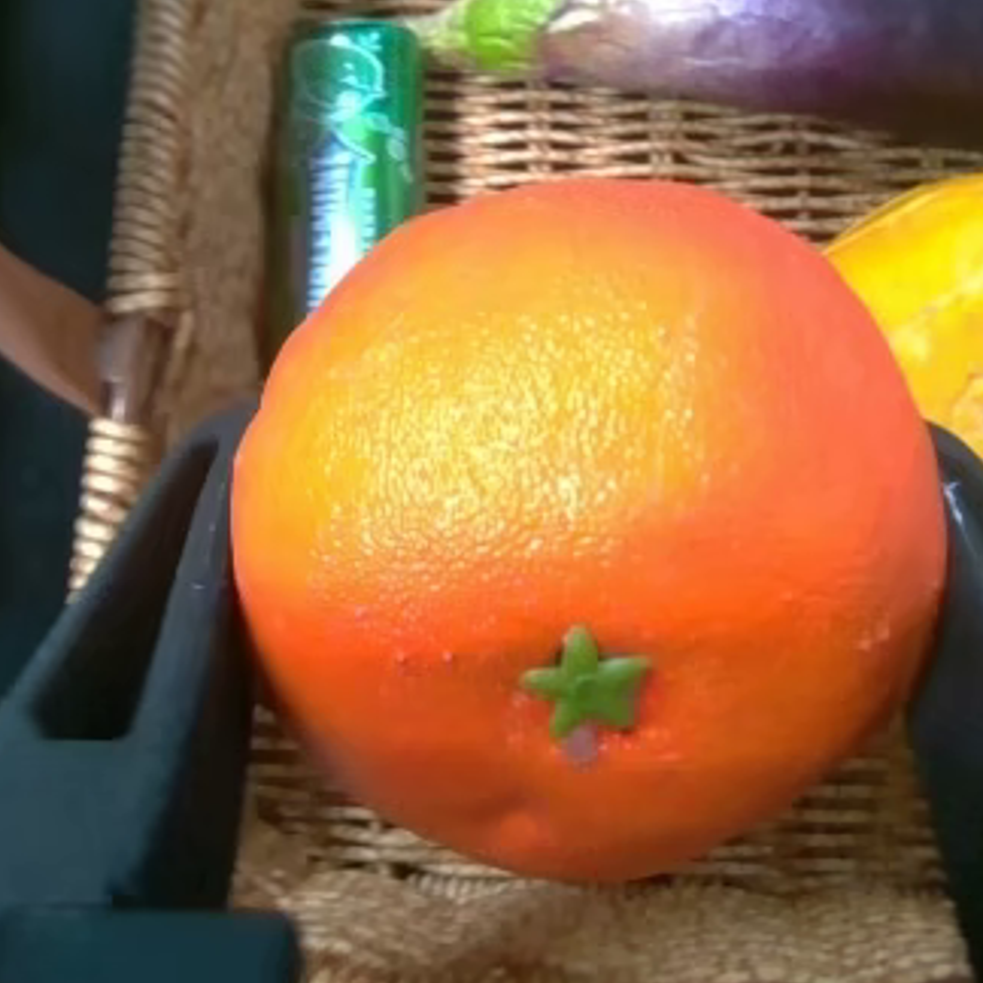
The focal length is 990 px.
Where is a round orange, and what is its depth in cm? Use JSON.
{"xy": [590, 517], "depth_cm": 8.0}
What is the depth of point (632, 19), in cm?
19.9
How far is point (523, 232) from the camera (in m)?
0.091
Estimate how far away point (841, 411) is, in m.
0.086
